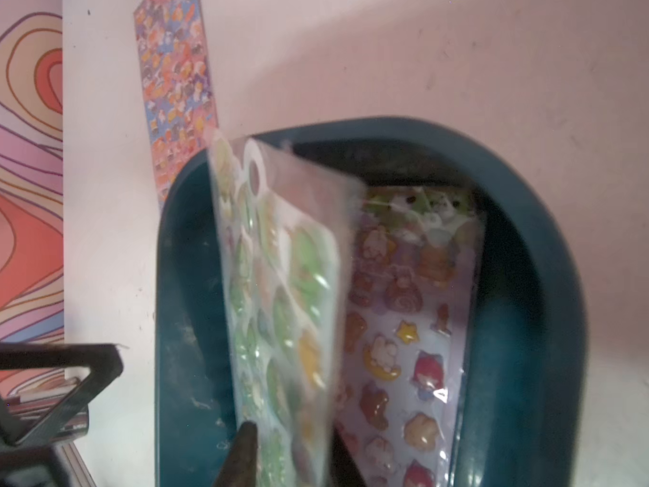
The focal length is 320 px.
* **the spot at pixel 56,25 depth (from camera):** 46 cm
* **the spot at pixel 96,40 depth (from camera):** 36 cm
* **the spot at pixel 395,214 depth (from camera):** 14 cm
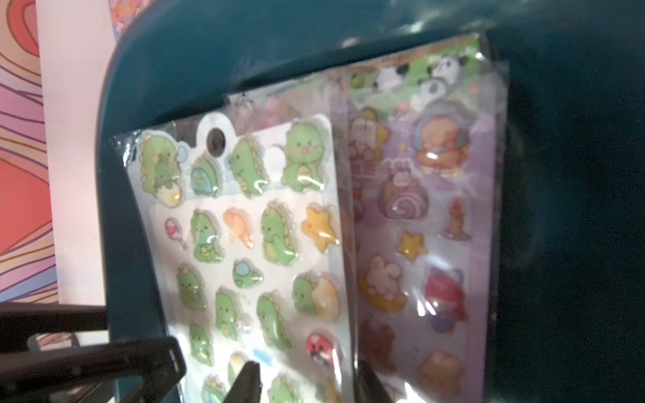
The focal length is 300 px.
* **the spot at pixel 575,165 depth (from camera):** 8 cm
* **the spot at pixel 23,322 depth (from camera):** 13 cm
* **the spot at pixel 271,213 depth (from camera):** 10 cm
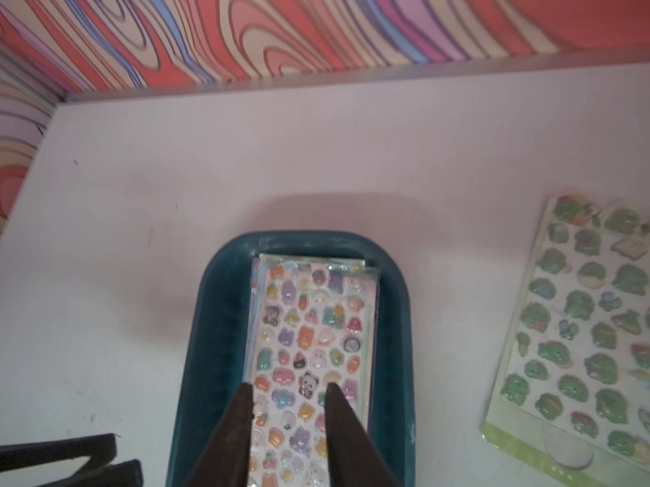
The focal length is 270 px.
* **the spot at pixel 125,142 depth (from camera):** 38 cm
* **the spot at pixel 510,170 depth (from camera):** 27 cm
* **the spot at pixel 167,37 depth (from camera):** 35 cm
